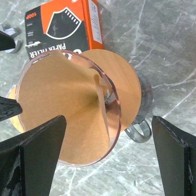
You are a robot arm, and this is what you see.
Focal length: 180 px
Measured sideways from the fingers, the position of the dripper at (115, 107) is 0.6 cm right.
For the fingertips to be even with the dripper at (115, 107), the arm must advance 0.8 cm.
